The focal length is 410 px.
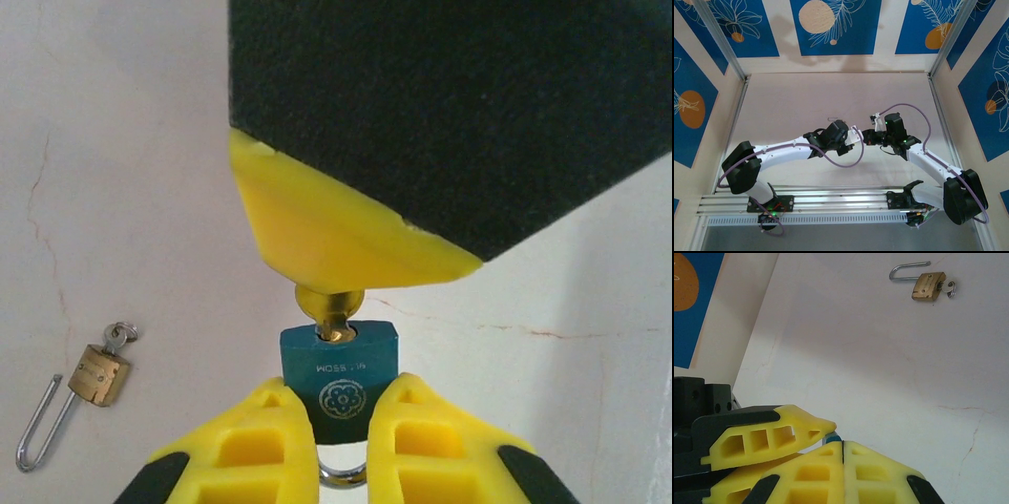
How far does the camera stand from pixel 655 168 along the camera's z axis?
0.200 metres

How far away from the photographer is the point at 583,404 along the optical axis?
179mm

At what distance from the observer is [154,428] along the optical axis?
227 mm

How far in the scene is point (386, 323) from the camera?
9.4 cm

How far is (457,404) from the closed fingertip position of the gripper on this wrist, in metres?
0.119

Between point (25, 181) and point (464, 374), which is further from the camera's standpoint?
point (25, 181)

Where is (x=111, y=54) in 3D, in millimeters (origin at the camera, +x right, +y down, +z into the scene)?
(-181, -159, 328)

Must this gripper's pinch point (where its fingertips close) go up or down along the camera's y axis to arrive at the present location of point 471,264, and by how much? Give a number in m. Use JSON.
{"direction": "up", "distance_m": 0.033}

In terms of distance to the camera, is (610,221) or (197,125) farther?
(197,125)

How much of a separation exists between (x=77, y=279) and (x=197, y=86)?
156mm

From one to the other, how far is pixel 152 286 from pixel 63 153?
14.4 cm

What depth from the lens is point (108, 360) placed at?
0.233 m

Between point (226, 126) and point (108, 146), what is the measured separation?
3.76 inches

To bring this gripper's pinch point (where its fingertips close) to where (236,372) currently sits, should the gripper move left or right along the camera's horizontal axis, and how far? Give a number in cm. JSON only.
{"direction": "left", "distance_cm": 5.6}

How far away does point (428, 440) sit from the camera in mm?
72

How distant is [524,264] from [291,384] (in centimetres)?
15.5

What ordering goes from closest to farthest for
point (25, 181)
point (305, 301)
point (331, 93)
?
point (331, 93), point (305, 301), point (25, 181)

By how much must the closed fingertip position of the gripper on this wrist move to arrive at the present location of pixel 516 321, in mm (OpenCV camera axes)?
(84, -2, 103)

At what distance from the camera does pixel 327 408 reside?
0.086m

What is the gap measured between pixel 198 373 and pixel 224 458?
0.572 ft

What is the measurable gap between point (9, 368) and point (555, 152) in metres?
0.333

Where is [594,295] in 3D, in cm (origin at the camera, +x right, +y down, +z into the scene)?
(12.0, 2.1, 19.1)

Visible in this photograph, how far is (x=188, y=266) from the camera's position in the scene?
0.252 m

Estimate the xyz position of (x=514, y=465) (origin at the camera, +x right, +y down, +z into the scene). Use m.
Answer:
(0.025, 0.030, 0.058)

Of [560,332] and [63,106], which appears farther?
[63,106]

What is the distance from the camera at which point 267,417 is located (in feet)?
0.243

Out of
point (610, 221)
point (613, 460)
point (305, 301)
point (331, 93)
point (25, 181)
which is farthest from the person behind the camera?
point (25, 181)
